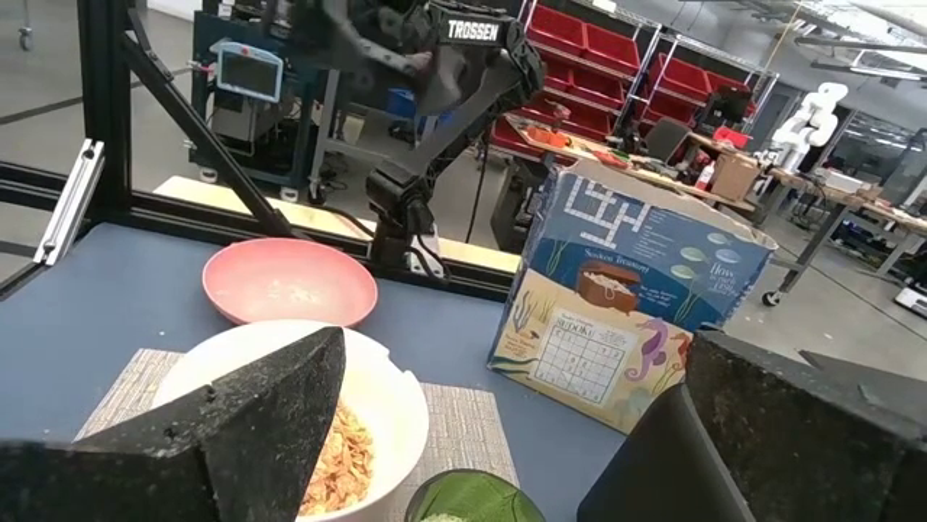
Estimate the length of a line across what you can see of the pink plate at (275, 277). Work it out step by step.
Physical size ~ 18.5 cm
Edges: (203, 279), (374, 283)
Size in the image = sqrt((374 - 203)**2 + (283 - 279)**2) = 171 px
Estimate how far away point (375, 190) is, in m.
0.638
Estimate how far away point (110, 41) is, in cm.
48.0
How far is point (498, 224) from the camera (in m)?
3.037
